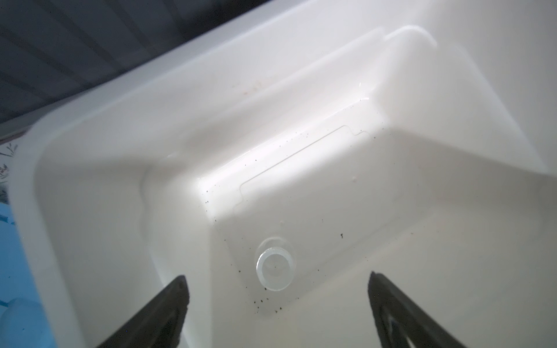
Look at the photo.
nearest pick (the point at 120,90, the point at 121,50) ... The point at 120,90.
the point at 384,143 camera range ... 11 inches.
3D distance between the point at 384,143 and the point at 326,331 ... 10 inches.
deeper of the point at 470,20 and the point at 308,134 ... The point at 308,134.
the point at 326,331 camera distance ... 10 inches.
the point at 66,13 camera distance ... 9 inches.
direct distance the point at 308,134–the point at 66,13 ... 12 inches.
